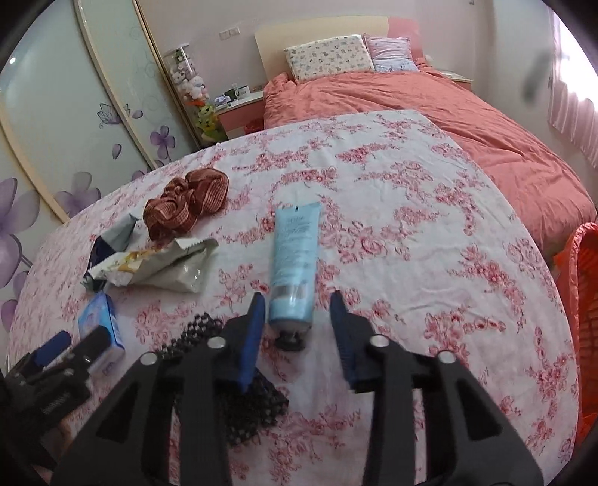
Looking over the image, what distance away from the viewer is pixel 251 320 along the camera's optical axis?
0.095 m

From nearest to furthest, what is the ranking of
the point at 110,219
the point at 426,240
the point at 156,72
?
the point at 426,240 < the point at 110,219 < the point at 156,72

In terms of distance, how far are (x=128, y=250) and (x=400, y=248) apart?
285 millimetres

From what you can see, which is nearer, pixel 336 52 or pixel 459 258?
pixel 459 258

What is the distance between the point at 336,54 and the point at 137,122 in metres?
1.600

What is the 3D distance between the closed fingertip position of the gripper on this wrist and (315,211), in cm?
6.9

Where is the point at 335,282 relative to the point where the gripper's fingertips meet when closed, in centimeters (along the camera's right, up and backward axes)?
(2.4, 1.2, -1.6)

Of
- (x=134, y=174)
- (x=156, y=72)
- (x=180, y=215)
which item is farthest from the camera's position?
(x=156, y=72)

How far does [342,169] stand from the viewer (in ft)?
0.712

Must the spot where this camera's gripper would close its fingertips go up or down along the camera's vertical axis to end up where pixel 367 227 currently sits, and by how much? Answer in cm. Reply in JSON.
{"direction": "up", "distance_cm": 4.9}

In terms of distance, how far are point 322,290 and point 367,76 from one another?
181.8 cm

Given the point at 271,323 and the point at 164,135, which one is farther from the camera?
the point at 164,135

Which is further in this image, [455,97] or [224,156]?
[455,97]

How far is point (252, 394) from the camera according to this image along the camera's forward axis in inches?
4.03

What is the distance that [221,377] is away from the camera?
64 millimetres

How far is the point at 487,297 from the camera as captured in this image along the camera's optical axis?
0.109 meters

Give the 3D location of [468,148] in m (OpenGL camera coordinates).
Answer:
(0.632, 0.355, -0.617)

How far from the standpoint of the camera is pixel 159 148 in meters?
1.445

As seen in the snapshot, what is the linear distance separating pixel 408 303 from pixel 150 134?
1889 millimetres

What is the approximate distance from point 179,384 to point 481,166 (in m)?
0.845

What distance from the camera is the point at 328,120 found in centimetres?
30.1

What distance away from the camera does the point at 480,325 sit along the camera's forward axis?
0.101 m

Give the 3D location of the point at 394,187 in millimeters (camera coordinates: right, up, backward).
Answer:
(86, 50, -187)

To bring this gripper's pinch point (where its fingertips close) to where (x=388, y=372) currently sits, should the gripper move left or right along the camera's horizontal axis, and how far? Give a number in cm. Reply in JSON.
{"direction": "right", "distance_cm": 2.8}

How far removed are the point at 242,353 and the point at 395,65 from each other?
216.1 cm

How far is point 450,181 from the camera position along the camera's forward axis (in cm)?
17.8

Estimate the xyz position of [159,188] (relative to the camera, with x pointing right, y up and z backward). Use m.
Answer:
(-0.212, 0.086, -0.300)
